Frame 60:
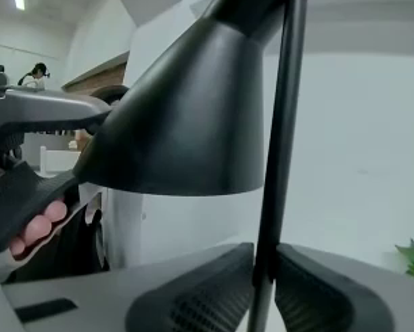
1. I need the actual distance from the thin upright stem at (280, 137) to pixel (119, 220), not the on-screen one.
88.8cm.
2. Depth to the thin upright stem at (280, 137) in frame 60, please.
9.3cm.
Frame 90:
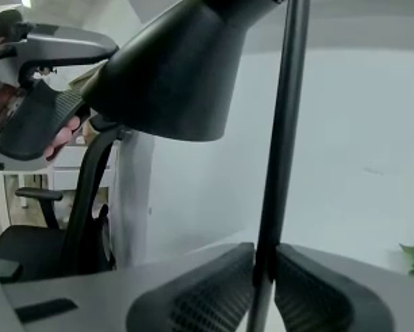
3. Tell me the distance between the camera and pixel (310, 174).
45.2cm.
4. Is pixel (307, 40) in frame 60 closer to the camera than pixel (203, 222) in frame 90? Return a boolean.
True
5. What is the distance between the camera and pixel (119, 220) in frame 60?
85.1cm.
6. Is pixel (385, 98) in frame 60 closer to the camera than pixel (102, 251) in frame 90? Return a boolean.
True
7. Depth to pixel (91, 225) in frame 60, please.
76.2cm.
